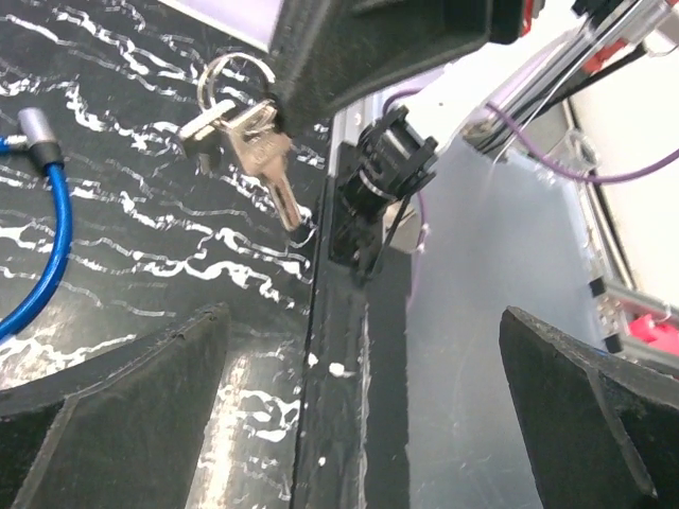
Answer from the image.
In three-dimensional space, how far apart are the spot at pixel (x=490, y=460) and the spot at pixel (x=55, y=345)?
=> 44.6 cm.
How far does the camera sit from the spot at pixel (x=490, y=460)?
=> 50.4 cm.
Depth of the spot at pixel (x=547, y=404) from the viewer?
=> 10.6 cm.
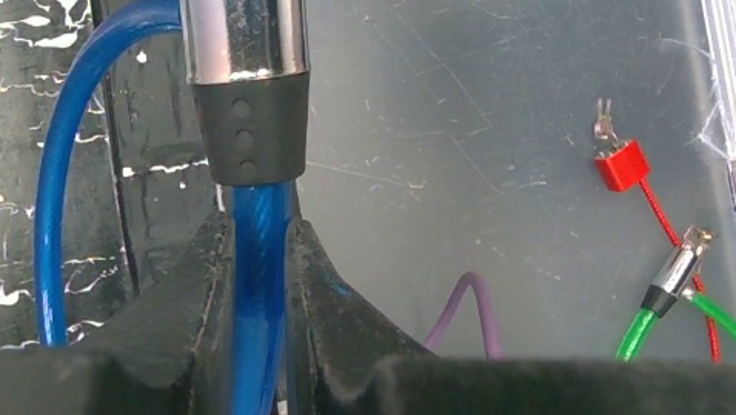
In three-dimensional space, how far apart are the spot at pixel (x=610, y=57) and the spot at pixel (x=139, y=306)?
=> 54.8 cm.
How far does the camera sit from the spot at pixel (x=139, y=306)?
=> 9.0 cm.
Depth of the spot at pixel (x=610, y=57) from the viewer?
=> 56.9 cm.
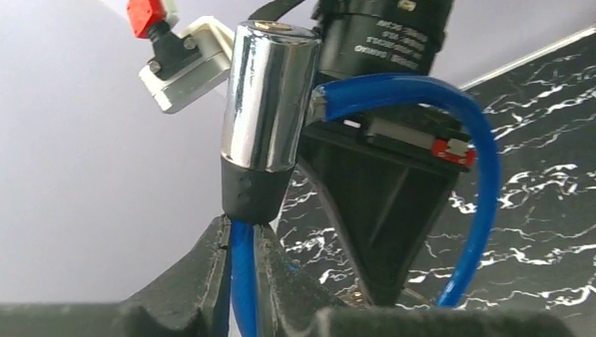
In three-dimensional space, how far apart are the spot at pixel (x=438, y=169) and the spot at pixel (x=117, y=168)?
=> 68.9 cm.
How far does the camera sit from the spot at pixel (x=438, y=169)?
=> 21.0 cm.
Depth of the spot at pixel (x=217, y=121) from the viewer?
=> 97.2 cm.
